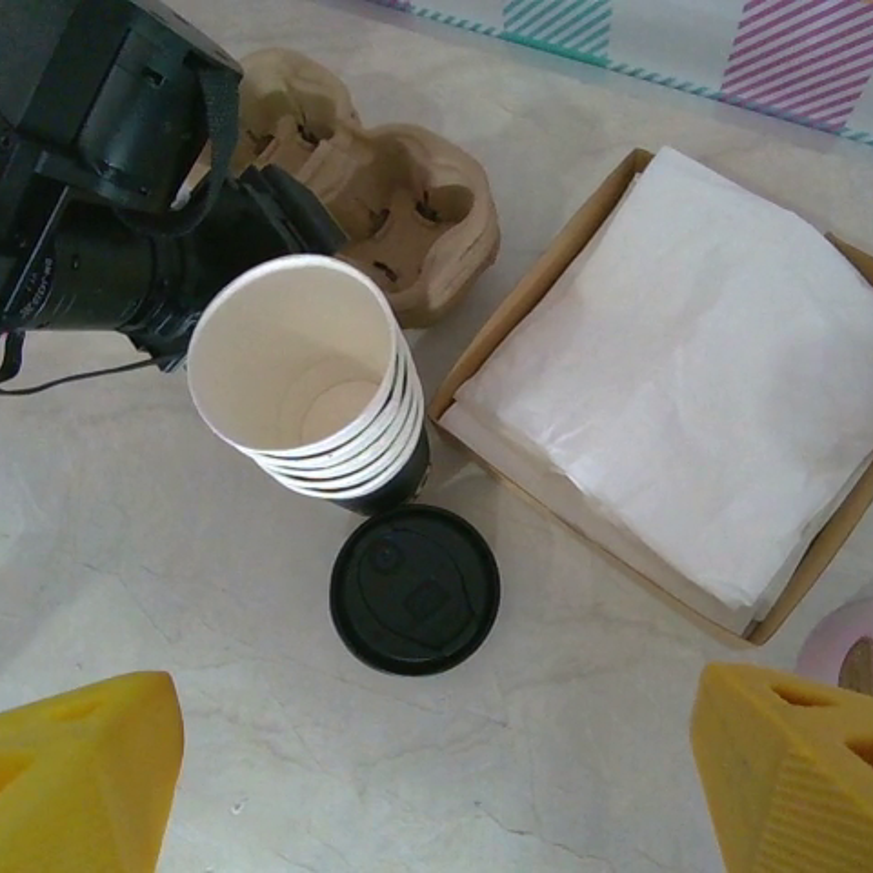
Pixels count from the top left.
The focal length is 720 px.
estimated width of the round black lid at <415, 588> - 8.7 cm
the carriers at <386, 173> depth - 45.2 cm
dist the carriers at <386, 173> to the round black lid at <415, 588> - 26.1 cm
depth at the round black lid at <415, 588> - 36.0 cm
